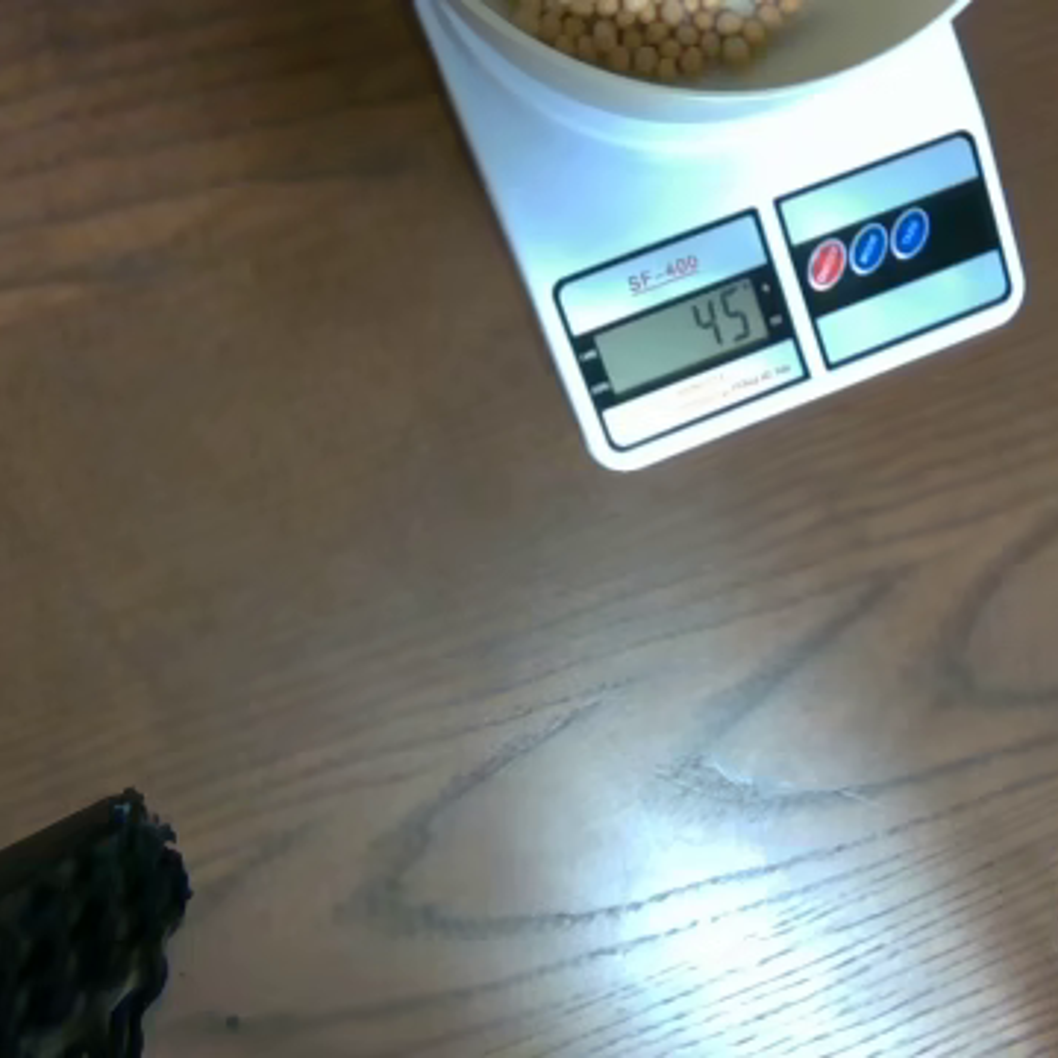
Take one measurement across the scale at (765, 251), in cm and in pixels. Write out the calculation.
True size ≈ 15.0 cm
Opposite edges: (510, 242), (965, 65)
Apparent size = √((965 - 510)² + (242 - 65)²) = 488 px
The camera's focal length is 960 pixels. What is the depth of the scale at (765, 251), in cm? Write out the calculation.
Depth = focal length × true size / apparent size = 960 × 15.0 / 488 = 29.5 cm
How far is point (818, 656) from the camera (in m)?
0.32
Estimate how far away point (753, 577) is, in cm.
31.9
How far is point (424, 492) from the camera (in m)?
0.30
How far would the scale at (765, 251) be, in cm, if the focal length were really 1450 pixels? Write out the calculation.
Depth = focal length × true size / apparent size = 1450 × 15.0 / 488 = 44.6 cm
